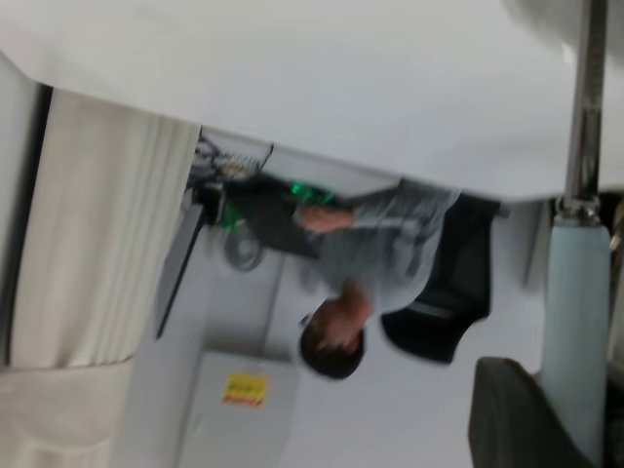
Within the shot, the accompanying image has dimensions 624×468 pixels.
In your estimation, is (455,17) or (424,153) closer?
(455,17)

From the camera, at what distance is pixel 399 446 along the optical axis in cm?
360.1

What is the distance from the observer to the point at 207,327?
3391mm

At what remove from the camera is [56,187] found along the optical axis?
725mm

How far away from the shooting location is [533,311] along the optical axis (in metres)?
3.700

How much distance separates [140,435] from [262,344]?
0.838 meters

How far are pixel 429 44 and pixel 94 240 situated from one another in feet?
1.726

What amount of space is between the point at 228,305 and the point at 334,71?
305.6cm

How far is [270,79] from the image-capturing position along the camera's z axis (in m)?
0.479

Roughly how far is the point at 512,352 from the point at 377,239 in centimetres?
216.1

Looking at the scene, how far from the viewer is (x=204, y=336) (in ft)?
11.126

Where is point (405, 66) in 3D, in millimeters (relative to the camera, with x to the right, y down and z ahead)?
(65, -115, 396)

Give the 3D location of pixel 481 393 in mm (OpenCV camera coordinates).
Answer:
(35, 31, 119)

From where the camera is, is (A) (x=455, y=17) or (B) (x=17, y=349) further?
(B) (x=17, y=349)

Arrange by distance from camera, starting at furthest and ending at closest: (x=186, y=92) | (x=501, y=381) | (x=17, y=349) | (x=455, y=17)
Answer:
(x=17, y=349), (x=186, y=92), (x=455, y=17), (x=501, y=381)

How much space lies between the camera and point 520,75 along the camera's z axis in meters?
0.374

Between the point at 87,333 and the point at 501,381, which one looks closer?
the point at 501,381

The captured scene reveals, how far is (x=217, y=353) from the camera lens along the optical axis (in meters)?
3.399

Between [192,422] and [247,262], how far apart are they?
98.5 cm

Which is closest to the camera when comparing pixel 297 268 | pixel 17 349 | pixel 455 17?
pixel 455 17

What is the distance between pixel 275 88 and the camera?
501mm

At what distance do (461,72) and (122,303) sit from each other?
1.837 feet

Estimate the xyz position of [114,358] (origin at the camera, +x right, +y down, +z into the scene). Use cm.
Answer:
(-25.8, 15.9, 80.0)
